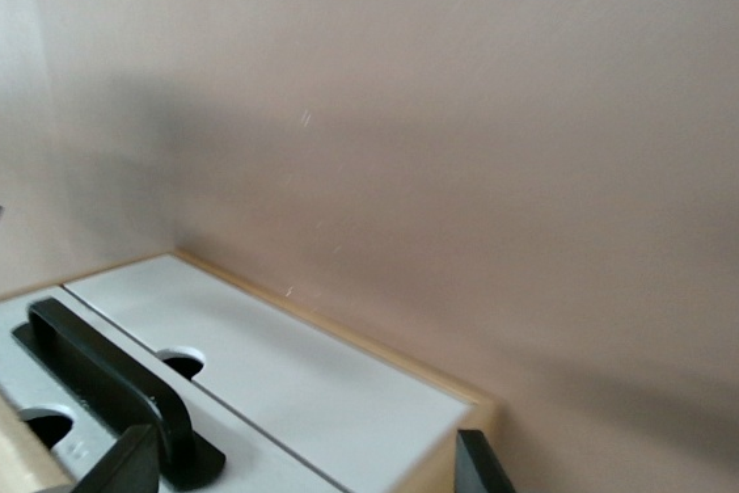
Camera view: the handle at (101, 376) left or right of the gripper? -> Left
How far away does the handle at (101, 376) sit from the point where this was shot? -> 28.0 centimeters
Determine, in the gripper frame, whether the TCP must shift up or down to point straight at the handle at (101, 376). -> Down
